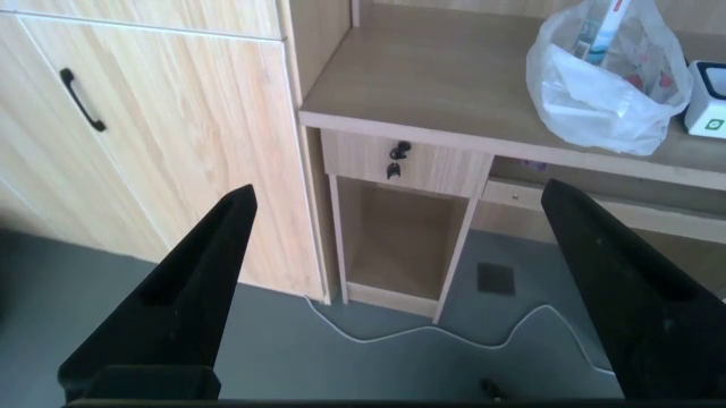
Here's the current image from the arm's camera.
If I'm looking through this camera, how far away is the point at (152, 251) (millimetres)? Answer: 1013 millimetres
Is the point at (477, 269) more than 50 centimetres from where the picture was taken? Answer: yes
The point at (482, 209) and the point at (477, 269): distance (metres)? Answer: 0.185 metres
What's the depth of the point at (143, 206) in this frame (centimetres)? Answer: 86.5 centimetres
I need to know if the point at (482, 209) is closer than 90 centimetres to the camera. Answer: no
